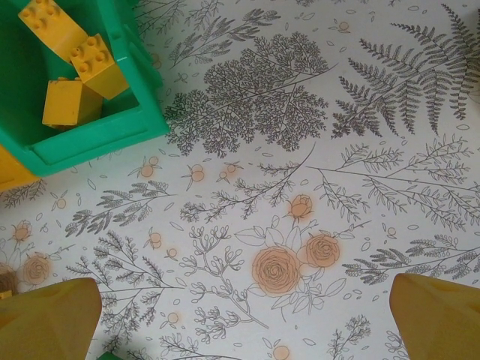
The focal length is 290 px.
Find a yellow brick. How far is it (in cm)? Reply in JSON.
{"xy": [42, 15], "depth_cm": 24.8}
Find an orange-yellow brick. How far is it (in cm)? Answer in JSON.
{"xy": [72, 104], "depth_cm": 24.2}
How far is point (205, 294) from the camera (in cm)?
24.7
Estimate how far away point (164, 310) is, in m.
0.250
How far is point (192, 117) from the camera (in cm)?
26.5
